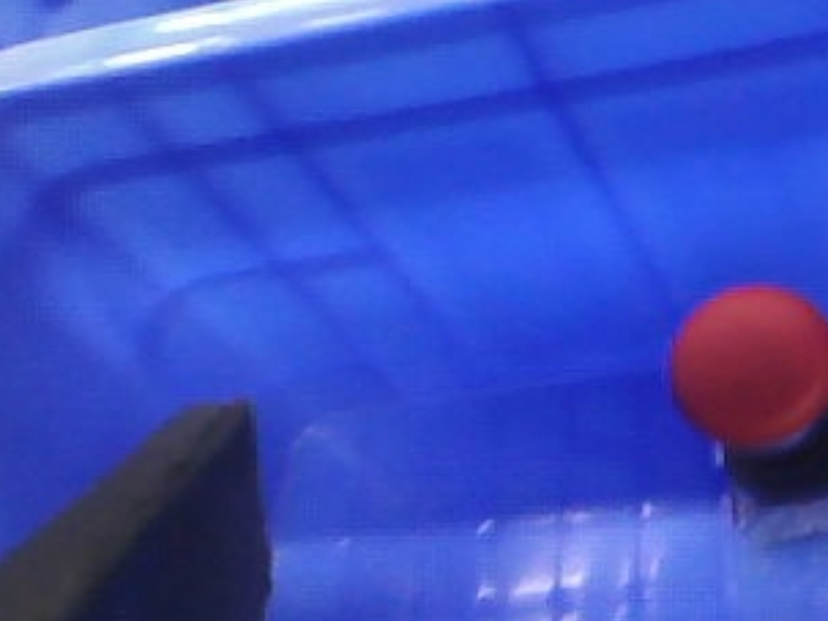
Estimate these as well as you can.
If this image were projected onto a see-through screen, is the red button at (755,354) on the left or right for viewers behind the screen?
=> left
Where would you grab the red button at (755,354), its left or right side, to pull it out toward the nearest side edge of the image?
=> right
